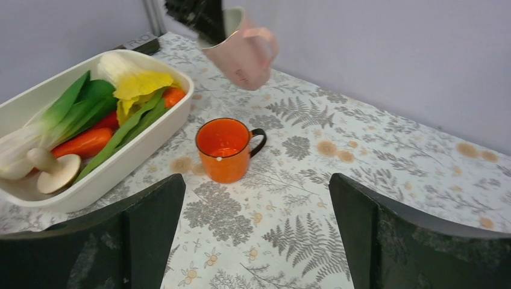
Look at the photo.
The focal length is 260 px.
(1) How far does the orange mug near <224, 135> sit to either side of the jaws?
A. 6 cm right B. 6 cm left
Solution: B.
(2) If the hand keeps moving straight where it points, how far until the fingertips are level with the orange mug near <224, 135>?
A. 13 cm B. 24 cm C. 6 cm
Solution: B.
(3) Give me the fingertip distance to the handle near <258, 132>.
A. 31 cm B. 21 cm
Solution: A.
